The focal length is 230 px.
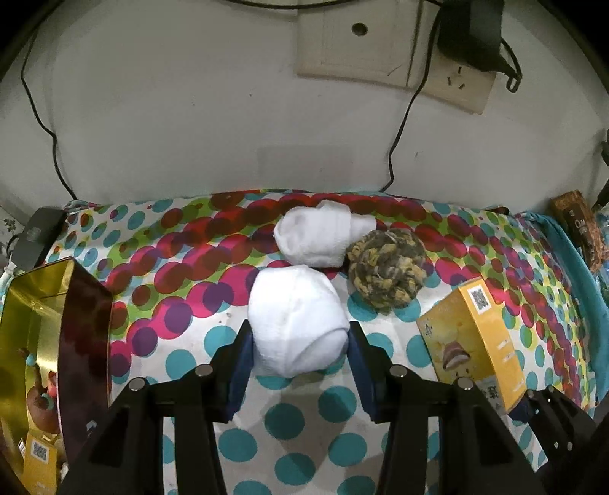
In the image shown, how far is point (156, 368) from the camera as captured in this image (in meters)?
0.130

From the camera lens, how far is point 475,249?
19.5cm

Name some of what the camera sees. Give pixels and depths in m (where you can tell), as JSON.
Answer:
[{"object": "carton", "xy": [476, 342], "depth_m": 0.099}, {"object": "dotted cloth", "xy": [304, 427], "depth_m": 0.117}, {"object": "rolled white sock", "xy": [297, 304], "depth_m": 0.112}, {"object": "yellow-grey rope ball", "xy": [386, 267]}]

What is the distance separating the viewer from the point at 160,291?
0.162m

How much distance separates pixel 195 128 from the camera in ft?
0.537

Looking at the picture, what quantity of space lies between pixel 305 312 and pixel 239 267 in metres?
0.086

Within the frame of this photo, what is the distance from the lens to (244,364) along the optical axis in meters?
0.090

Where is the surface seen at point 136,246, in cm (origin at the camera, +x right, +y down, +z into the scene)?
(-15.9, -1.6, 18.5)

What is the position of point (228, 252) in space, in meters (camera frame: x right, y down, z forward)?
(-0.059, -0.008, 0.184)

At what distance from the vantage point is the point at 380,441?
0.361ft

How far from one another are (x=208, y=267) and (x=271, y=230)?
0.062 metres

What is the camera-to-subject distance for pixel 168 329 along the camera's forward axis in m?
0.147

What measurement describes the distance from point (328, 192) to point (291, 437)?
8.60 inches

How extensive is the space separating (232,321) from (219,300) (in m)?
0.019

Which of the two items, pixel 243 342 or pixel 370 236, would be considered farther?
pixel 370 236

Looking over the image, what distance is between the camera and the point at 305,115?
0.534 feet

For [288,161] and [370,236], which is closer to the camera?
[370,236]

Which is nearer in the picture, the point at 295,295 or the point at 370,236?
the point at 295,295
